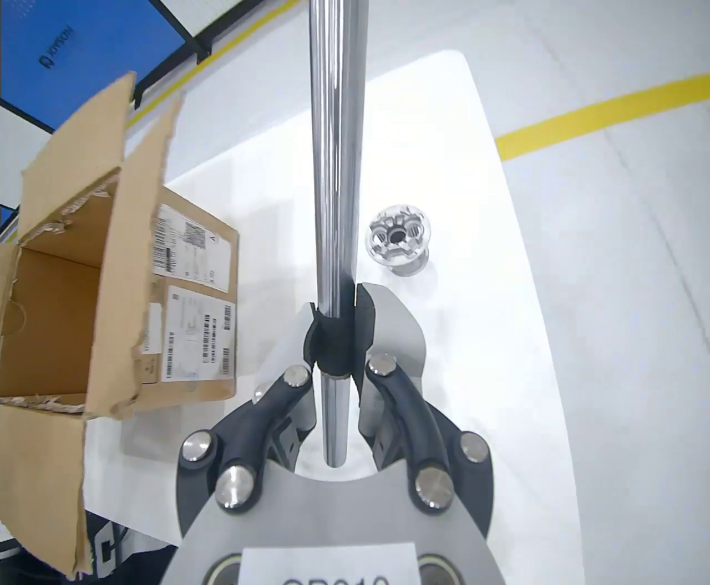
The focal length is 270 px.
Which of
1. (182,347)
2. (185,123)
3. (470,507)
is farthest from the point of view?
(185,123)

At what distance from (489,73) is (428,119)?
3.300 ft

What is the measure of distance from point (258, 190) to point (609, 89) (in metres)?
1.20

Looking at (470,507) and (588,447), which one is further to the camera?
(588,447)

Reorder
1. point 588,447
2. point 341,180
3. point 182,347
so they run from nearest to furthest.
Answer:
1. point 341,180
2. point 182,347
3. point 588,447

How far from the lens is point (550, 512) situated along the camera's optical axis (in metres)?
0.20

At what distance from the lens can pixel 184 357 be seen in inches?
11.40

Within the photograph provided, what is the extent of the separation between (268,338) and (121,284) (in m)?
0.18

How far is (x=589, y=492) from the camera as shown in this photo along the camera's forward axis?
57.5cm

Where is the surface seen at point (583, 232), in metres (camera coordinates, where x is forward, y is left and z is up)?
(0.712, -0.658, 0.156)

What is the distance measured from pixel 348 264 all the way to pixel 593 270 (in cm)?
87.6

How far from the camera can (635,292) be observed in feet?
2.06

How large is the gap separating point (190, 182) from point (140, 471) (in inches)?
18.70

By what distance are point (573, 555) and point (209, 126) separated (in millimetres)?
2099

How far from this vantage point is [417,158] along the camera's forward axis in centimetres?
31.4

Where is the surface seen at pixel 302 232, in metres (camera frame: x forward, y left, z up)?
(0.357, 0.059, 0.072)

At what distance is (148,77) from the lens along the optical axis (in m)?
1.87

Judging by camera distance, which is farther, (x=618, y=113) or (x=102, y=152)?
(x=618, y=113)

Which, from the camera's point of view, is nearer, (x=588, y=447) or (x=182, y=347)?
(x=182, y=347)

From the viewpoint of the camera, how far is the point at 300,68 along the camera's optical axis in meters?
1.40

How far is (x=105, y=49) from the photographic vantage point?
161.6cm

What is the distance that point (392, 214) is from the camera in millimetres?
244

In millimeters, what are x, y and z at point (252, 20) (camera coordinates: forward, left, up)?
(1724, 646, 1853)
